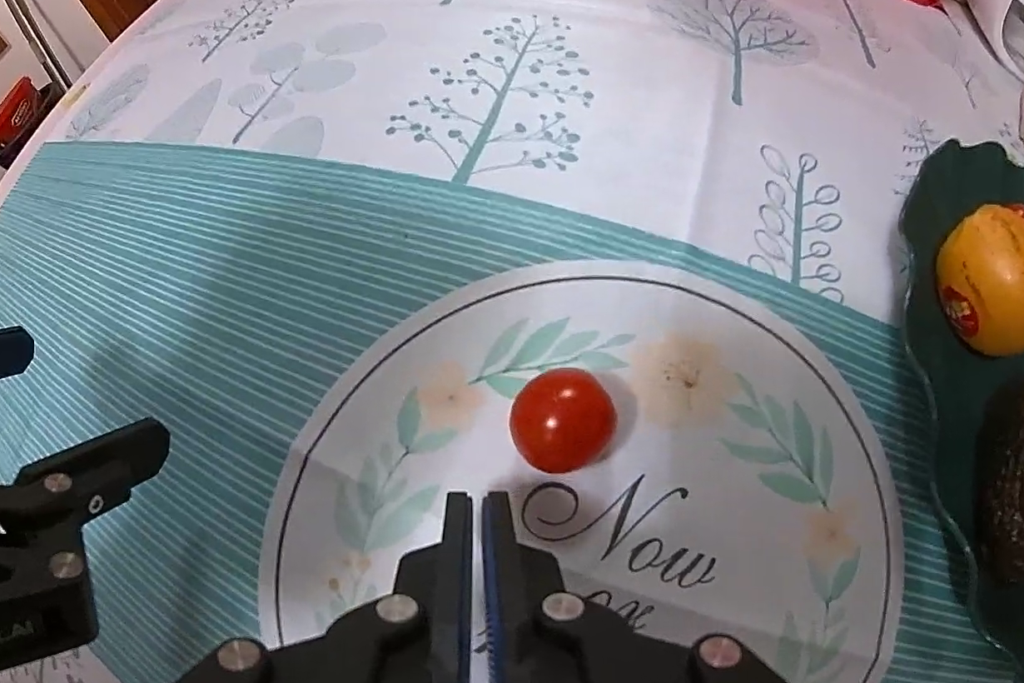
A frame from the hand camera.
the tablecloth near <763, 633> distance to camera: 11.3 cm
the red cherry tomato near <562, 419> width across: 2.8 cm
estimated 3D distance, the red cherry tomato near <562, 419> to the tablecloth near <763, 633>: 8.7 cm
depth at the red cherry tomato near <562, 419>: 12.3 cm
